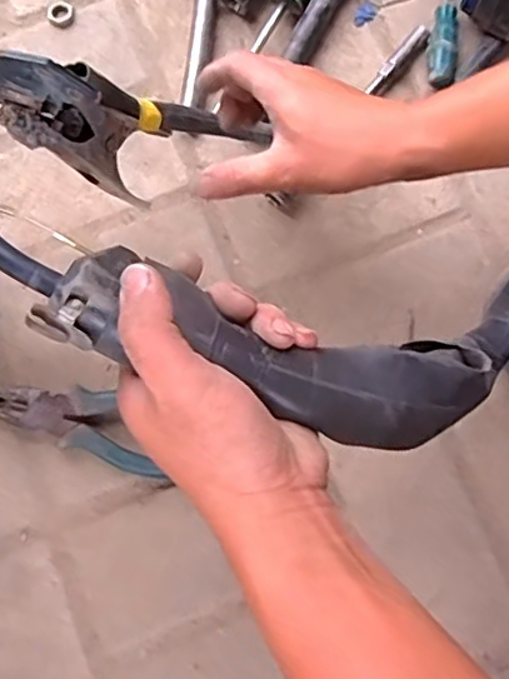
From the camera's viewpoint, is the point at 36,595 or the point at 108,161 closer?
the point at 108,161

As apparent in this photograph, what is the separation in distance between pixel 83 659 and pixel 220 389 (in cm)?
33.0

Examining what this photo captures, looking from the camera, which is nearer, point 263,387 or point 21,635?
point 263,387

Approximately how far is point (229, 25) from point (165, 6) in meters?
0.059

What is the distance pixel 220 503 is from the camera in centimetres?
28.8

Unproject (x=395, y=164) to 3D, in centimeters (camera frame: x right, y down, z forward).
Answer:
(7.7, -9.7, 38.4)

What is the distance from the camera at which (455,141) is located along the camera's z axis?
0.370 m

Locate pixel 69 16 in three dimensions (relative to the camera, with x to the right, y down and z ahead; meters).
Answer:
(-0.160, -0.279, 0.570)

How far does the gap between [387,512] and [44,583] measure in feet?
0.830

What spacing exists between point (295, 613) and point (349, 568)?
0.090 feet

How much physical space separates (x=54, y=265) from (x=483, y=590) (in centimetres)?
39.6

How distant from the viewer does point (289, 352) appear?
0.322m

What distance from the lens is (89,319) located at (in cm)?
29.8

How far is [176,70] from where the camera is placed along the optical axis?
57.7 centimetres

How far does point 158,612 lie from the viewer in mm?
538

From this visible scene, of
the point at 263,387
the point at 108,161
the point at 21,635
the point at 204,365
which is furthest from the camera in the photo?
the point at 21,635

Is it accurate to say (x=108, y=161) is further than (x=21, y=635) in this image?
No

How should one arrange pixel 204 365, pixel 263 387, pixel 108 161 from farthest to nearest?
pixel 108 161
pixel 263 387
pixel 204 365

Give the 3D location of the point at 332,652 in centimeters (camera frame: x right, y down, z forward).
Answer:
(2.6, 10.9, 27.2)

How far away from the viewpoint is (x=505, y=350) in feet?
1.324

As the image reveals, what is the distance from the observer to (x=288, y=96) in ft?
1.279

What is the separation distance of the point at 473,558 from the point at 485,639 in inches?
2.11

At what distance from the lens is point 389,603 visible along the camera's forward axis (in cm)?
28.9
